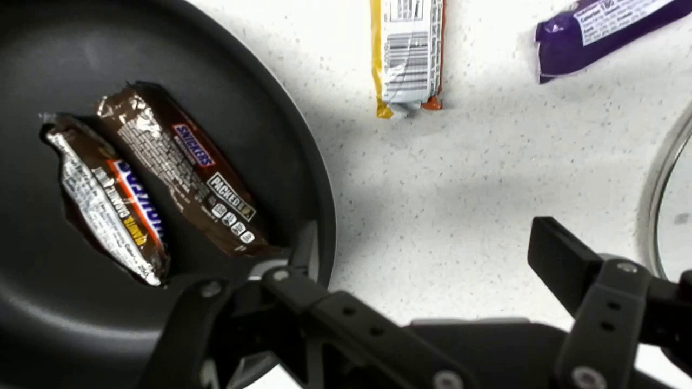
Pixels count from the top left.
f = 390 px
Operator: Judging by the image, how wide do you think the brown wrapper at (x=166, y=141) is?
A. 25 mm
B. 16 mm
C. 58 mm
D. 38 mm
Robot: D
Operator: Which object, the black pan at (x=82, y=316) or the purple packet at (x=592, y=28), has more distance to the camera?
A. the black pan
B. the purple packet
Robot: A
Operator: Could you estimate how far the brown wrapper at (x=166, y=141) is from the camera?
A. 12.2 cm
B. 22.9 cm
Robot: B
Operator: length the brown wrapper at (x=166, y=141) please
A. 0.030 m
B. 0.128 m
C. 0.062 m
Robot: B
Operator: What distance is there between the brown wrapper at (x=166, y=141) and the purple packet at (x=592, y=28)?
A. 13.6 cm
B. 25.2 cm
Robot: B
